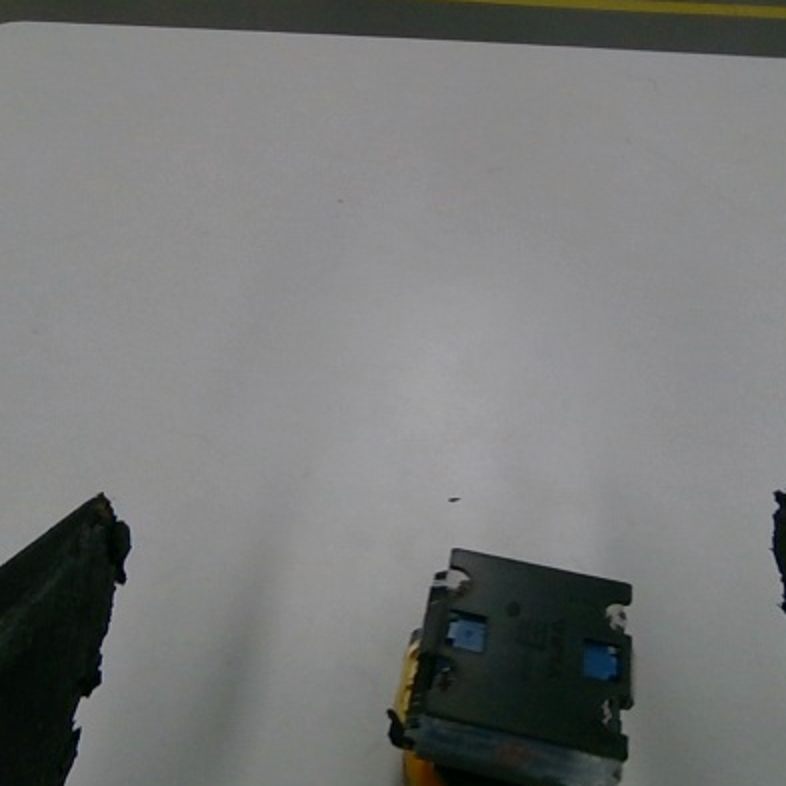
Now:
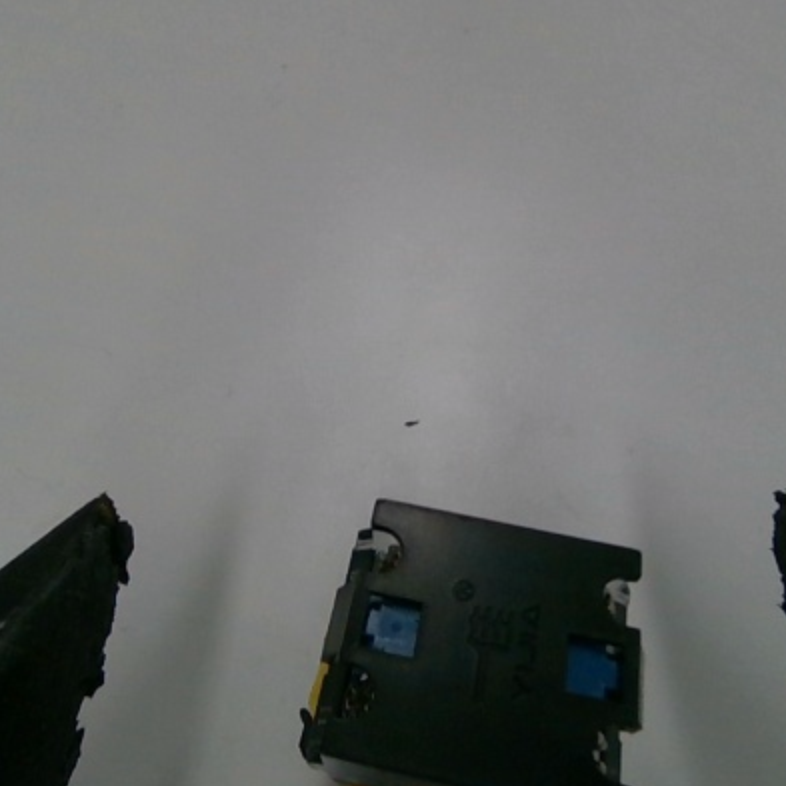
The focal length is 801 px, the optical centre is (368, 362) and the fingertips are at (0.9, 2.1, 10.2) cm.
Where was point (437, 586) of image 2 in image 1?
[496, 606]
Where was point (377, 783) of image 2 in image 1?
[453, 745]
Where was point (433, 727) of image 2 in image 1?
[495, 697]
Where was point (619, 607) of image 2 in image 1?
[617, 622]
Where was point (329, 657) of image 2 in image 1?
[422, 654]
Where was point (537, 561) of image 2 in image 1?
[561, 590]
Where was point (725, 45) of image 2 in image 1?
[703, 180]
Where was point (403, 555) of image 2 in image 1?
[470, 586]
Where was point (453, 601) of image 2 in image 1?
[506, 616]
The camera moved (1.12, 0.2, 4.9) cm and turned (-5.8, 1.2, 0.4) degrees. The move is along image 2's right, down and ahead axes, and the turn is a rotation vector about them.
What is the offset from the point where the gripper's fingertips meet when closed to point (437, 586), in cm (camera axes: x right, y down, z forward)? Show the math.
Same point in image 1: (496, 606)
Lens distortion: small
Corrected for the turn = (496, 606) rotated by (5.8, -1.2, -0.4) degrees = (477, 518)
Shift in y = 518 - 586 = -68 px
Pixels from centre = 518 - 362 = 156 px
Depth = (focal length · move down - pixels from centre · move ahead) / shift = (801 · 0.2 - 156 · 4.9) / (-68) = (160.2 - 764.4) / (-68) = -604.2 / (-68) = 8.9 cm
Right of the camera = (x - centre x) · depth / focal length = (437 - 368) · 8.9 / 801 = 0.8 cm
Down from the camera = (y - centre y) · depth / focal length = (586 - 362) · 8.9 / 801 = 2.5 cm
From the fingertips = (right, down, depth) - fingertips = (0.8, 2.5, 8.9) - (0.9, 2.1, 10.2) = (-0.1, 0.4, -1.3) cm
Between the fingers? yes
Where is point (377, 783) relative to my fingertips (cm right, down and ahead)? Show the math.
Same point in image 1: (453, 745)
Lens distortion: small
Corrected for the turn = (453, 745) rotated by (5.8, -1.2, -0.4) degrees = (435, 649)
Shift in y = 649 - 783 = -134 px
Pixels from centre = 649 - 362 = 287 px
Depth = (focal length · move down - pixels from centre · move ahead) / shift = (801 · 0.2 - 287 · 4.9) / (-134) = (160.2 - 1406.3) / (-134) = -1246.1 / (-134) = 9.3 cm
Right of the camera = (x - centre x) · depth / focal length = (377 - 368) · 9.3 / 801 = 0.1 cm
Down from the camera = (y - centre y) · depth / focal length = (783 - 362) · 9.3 / 801 = 4.9 cm
From the fingertips = (right, down, depth) - fingertips = (0.1, 4.9, 9.3) - (0.9, 2.1, 10.2) = (-0.8, 2.8, -0.9) cm
Between the fingers? no
